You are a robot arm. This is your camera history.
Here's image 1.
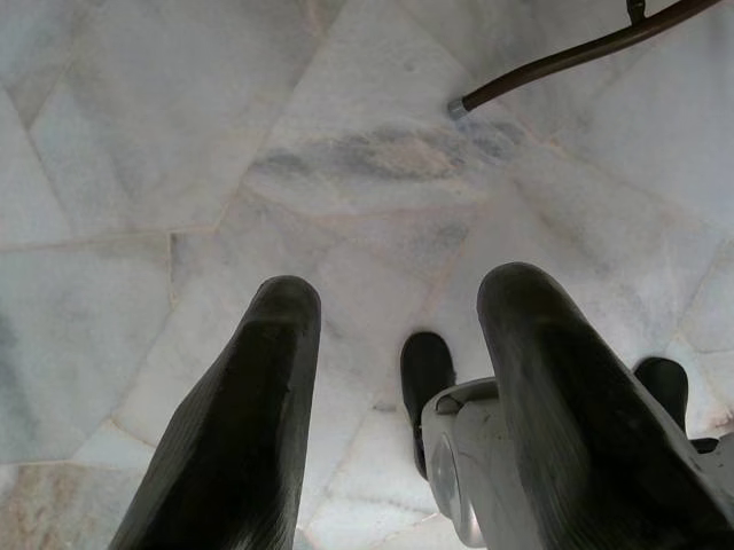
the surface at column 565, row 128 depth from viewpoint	653 millimetres.
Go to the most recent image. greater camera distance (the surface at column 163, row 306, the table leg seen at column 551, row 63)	The surface at column 163, row 306.
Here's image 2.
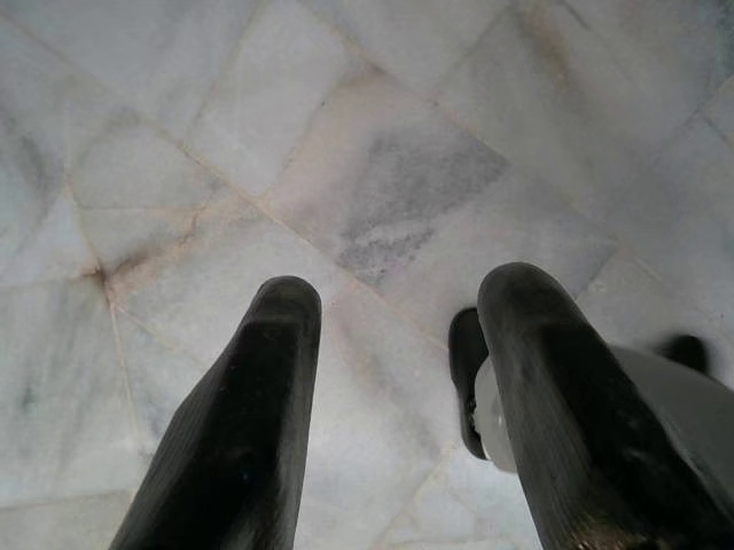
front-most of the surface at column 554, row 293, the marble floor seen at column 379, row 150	The surface at column 554, row 293.
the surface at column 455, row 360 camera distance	586 millimetres.
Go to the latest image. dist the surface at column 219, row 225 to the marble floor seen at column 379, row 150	240 millimetres.
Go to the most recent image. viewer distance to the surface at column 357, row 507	623 millimetres.
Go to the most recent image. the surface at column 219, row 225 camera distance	639 millimetres.
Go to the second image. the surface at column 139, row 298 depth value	647 millimetres.
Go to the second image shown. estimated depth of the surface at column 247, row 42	634 millimetres.
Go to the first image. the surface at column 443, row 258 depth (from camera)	646 millimetres.
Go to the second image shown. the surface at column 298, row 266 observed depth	631 millimetres.
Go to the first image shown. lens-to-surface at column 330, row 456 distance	636 millimetres.
